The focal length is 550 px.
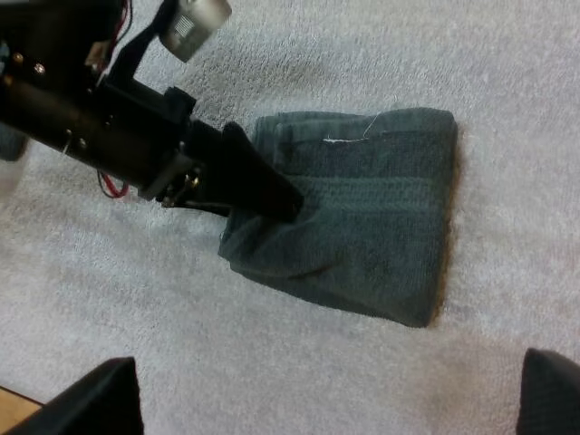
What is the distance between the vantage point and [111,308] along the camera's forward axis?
1.522 ft

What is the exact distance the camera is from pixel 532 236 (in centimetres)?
37.4

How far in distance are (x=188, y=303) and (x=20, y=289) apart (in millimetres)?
171

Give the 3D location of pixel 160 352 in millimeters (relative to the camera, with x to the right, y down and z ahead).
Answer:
(-107, 100, 439)

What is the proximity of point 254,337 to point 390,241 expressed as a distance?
0.410 ft

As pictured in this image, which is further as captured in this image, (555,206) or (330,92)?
(330,92)

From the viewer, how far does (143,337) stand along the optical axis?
1.467 feet

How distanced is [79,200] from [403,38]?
0.316 m

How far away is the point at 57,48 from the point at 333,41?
236mm

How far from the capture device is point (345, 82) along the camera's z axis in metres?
0.450

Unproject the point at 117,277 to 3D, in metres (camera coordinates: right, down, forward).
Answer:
(-0.152, 0.044, 0.470)

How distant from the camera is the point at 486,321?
36.9 cm

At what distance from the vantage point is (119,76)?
0.329 metres

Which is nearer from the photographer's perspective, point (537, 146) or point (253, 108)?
point (537, 146)

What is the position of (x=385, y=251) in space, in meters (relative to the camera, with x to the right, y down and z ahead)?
(0.064, 0.018, 0.399)

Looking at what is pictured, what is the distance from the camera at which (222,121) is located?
478mm

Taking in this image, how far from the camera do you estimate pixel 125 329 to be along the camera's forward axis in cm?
45.4

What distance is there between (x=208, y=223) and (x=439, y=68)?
220 millimetres

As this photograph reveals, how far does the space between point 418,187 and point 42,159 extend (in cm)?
35.6

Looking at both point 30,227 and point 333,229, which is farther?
point 30,227

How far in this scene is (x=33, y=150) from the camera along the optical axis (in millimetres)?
537
